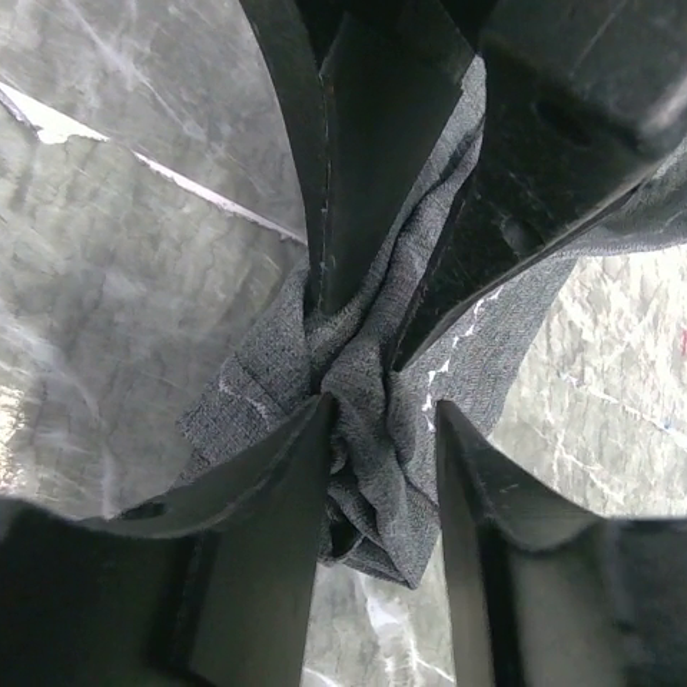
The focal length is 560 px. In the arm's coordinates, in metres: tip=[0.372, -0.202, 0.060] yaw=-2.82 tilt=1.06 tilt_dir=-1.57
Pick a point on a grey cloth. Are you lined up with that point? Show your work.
Grey cloth: at (384, 528)
Going straight down, the gripper lands at: (375, 413)
Gap right in the picture ≈ 0.007 m
Gap up in the picture ≈ -0.033 m
Picture right, in the arm's axes = (cos(yaw), sin(yaw)) = (cos(-2.82), sin(-2.82)) = (-0.949, -0.316)
Picture up, in the arm's axes = (-sin(yaw), cos(yaw)) = (0.316, -0.949)
Move = gap right · picture right + gap up · picture up = 0.007 · (-0.949, -0.316) + (-0.033) · (0.316, -0.949) = (-0.017, 0.029) m
New position = tip + move = (0.372, -0.202) + (-0.017, 0.029) = (0.355, -0.173) m
Length of the move = √((-0.017)² + 0.029²) = 0.034 m
Lined up (within 0.02 m)? 0.034 ≥ 0.02, so no
